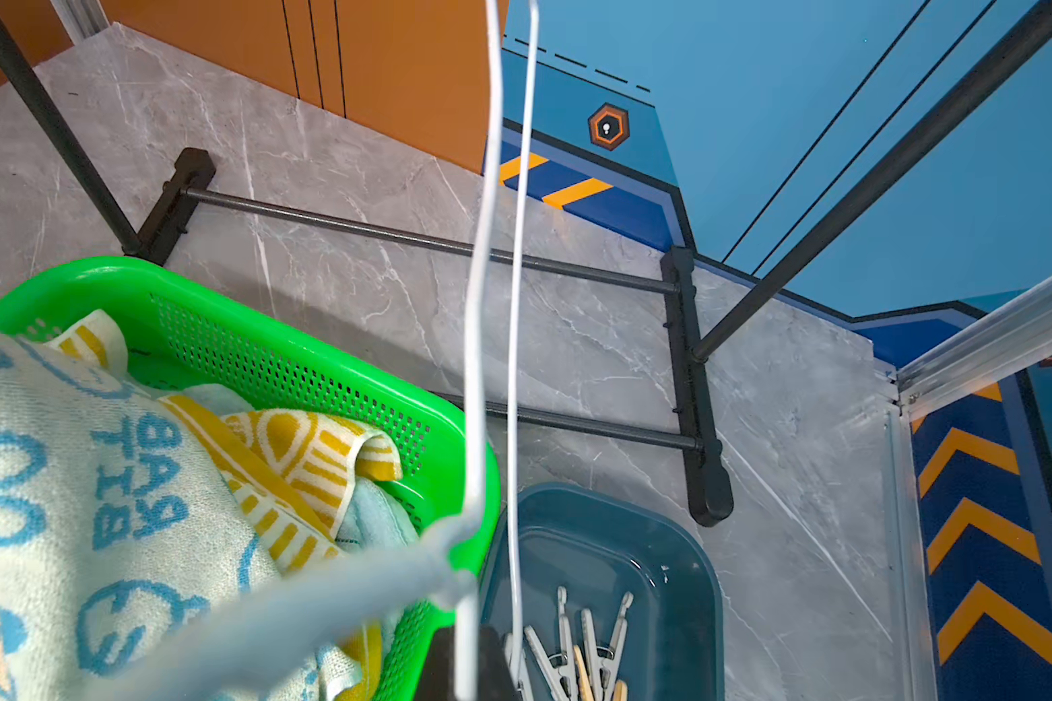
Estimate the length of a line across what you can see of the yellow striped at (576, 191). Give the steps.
True size ~ 6.9 cm
Endpoints: (549, 204), (602, 181)
Apparent size = sqrt((602 - 549)**2 + (204 - 181)**2) = 58 px
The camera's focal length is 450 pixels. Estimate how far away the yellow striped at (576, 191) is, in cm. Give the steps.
Distance from the camera = focal length * true size / apparent size = 450 * 6.9 / 58 = 53.5 cm
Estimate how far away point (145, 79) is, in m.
0.604
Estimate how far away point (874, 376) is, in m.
0.528
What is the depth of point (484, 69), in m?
0.503
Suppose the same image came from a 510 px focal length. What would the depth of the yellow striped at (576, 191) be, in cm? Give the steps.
Distance from the camera = focal length * true size / apparent size = 510 * 6.9 / 58 = 60.7 cm
